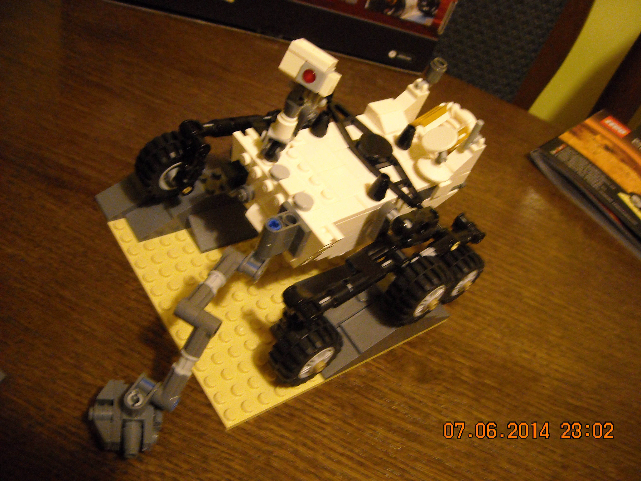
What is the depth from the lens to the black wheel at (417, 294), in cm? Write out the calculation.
Edges: (389, 318), (444, 263)
Physical size across the line of sight: about 3.3 cm
Size in the image = sqrt((444 - 389)^2 + (318 - 263)^2) = 78 px
Focal length: about 650 px
Distance from the camera = focal length * physical size / size in the image = 650 * 3.3 / 78 = 27.5 cm
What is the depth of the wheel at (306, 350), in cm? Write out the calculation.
Edges: (270, 350), (340, 350)
Physical size across the line of sight: about 2.8 cm
Size in the image = 340 - 270 = 70 px
Distance from the camera = focal length * physical size / size in the image = 650 * 2.8 / 70 = 26.0 cm
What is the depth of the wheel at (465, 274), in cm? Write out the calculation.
Edges: (459, 246), (459, 296)
Physical size across the line of sight: about 2.5 cm
Size in the image = 296 - 246 = 50 px
Distance from the camera = focal length * physical size / size in the image = 650 * 2.5 / 50 = 32.5 cm
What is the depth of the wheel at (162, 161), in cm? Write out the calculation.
Edges: (163, 133), (163, 198)
Physical size across the line of sight: about 2.9 cm
Size in the image = 198 - 133 = 65 px
Distance from the camera = focal length * physical size / size in the image = 650 * 2.9 / 65 = 29.0 cm
